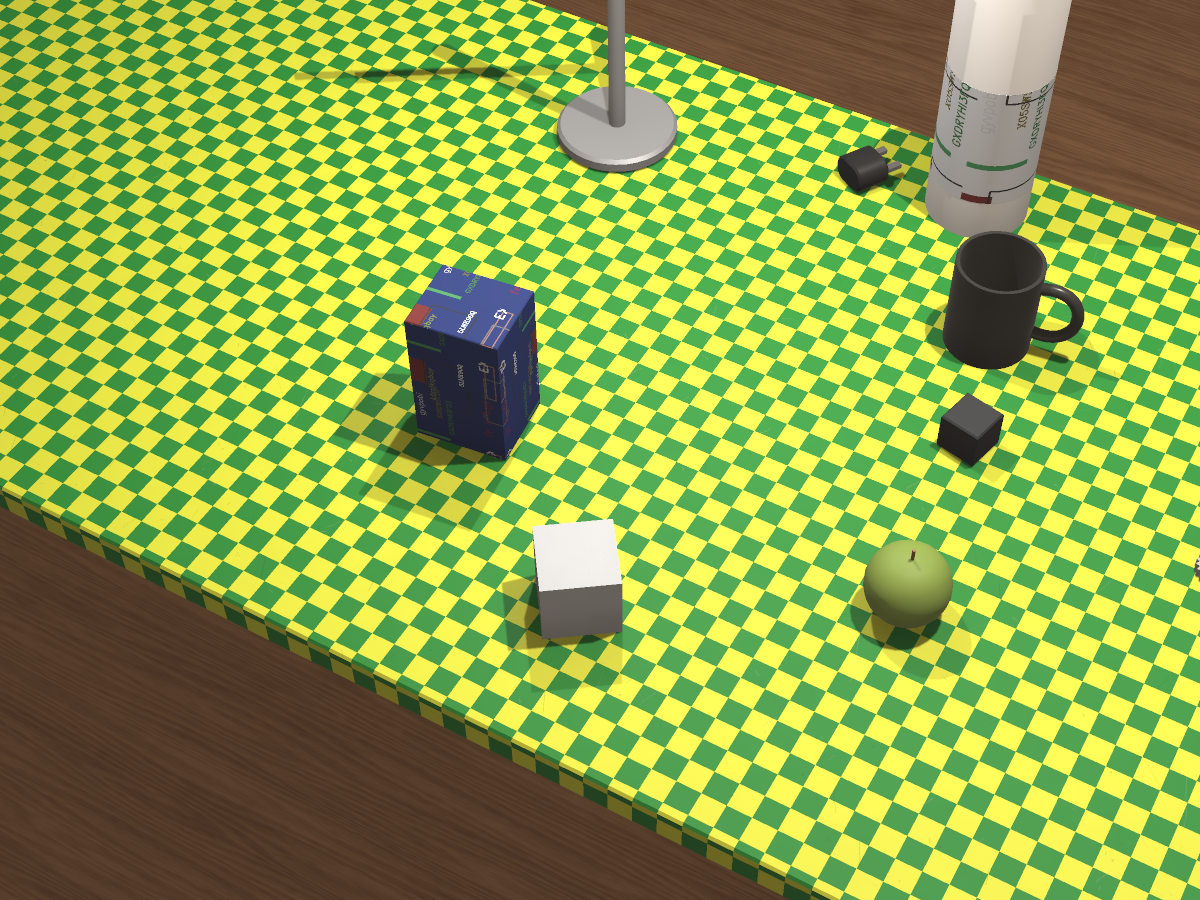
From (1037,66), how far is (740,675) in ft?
1.77

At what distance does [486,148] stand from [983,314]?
1.597 ft

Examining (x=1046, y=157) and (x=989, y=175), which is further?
(x=1046, y=157)

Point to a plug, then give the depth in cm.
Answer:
[865, 167], 166.5 cm

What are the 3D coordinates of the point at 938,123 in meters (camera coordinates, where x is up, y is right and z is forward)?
(0.270, 0.280, 1.599)

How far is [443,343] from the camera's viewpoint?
4.635 ft

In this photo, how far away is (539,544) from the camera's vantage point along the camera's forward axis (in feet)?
4.47

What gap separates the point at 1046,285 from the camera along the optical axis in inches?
59.03

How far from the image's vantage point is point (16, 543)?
2.35m

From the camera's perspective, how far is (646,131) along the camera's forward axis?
1.72 meters

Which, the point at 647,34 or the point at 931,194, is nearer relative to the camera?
the point at 931,194

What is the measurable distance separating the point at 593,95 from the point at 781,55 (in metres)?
1.26

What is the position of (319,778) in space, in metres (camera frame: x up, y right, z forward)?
(-0.363, -0.310, 2.132)

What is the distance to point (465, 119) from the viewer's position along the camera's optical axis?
1.75m

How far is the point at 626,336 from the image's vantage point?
1573 millimetres

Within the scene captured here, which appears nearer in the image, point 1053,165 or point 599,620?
point 599,620

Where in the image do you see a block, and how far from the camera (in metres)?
[970,429], 1.458 metres

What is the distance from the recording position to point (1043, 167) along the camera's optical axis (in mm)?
2769

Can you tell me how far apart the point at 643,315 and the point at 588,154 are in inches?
7.49
